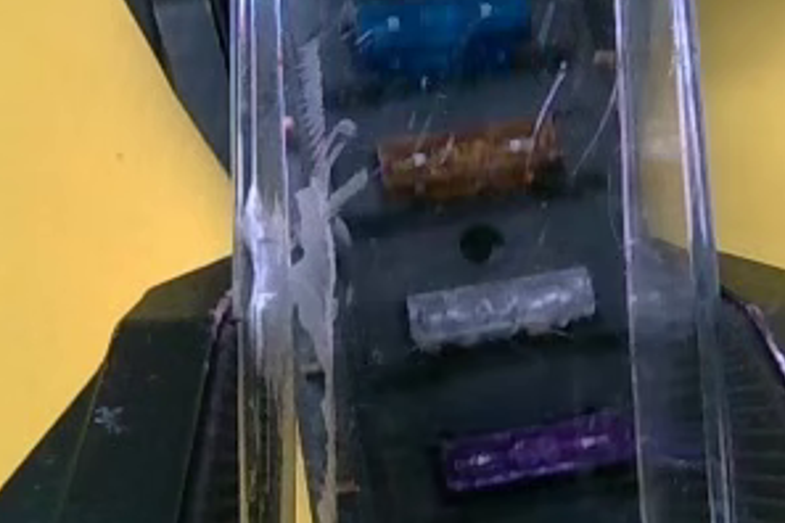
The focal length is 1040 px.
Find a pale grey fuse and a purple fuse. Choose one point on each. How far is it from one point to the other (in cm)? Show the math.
Pale grey fuse: at (535, 302), depth: about 9.2 cm
Purple fuse: at (588, 445), depth: about 9.1 cm
Offset in the image plane: about 1.3 cm
Depth offset = 9.2 - 9.1 = 0.1 cm
Distance = sqrt(offset in the image plane^2 + depth offset^2) = sqrt(1.3^2 + 0.1^2) = 1.3 cm
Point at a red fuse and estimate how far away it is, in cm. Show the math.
Position in the image: (500, 157)
Edge pixels: (381, 176), (559, 150)
Span in pixels = sqrt((559 - 381)^2 + (176 - 150)^2) = 180 px
Real span: about 1.7 cm
Distance from the camera = focal length * real span / span in pixels = 1040 * 1.7 / 180 = 9.8 cm
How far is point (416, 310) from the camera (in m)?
0.09
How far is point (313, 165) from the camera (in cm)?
9.6
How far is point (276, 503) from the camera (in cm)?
8.8
